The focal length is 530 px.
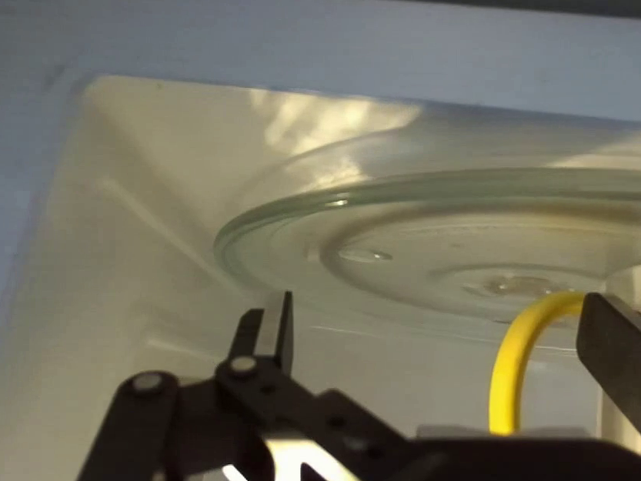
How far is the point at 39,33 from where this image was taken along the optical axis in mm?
129

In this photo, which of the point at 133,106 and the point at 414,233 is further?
the point at 414,233

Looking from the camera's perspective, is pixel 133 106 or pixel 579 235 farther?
pixel 579 235

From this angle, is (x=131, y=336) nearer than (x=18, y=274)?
No

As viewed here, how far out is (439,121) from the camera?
120mm

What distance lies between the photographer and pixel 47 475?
0.430 ft

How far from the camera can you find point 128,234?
0.514 feet

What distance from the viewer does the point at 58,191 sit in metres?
0.120

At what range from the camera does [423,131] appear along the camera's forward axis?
0.410 ft

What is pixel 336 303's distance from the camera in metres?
0.312

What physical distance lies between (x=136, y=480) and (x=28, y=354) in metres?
0.053

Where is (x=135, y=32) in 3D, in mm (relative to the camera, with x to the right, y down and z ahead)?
(-44, -50, 127)

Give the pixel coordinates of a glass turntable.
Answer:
(384, 193)

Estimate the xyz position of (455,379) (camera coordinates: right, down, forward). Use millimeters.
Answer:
(94, 95, 360)

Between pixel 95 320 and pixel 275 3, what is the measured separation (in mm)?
95

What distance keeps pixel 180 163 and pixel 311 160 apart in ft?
0.135

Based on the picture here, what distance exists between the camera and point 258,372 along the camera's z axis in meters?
0.111
